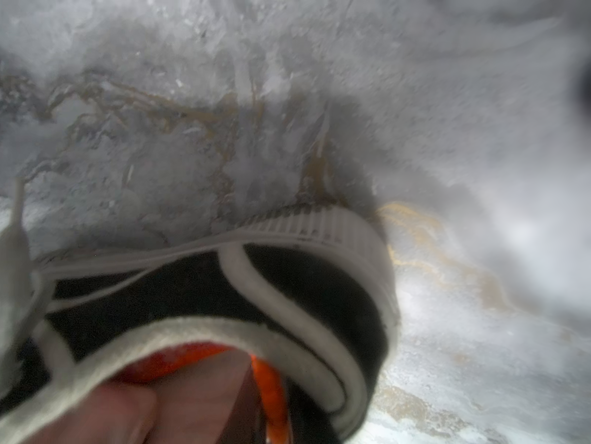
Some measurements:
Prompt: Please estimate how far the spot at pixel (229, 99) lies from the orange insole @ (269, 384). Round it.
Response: 10 cm

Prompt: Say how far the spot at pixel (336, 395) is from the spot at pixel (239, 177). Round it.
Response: 9 cm

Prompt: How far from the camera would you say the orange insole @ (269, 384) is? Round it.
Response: 7 cm

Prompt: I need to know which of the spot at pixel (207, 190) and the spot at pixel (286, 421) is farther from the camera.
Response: the spot at pixel (207, 190)

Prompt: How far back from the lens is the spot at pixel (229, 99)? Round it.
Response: 11 cm

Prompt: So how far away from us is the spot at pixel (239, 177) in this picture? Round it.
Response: 12 cm

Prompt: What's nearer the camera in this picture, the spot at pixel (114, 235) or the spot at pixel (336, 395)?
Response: the spot at pixel (336, 395)

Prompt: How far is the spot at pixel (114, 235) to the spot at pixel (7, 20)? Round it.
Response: 11 cm

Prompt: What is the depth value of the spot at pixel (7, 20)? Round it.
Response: 11 cm

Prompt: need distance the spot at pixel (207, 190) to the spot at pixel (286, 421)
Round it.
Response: 10 cm

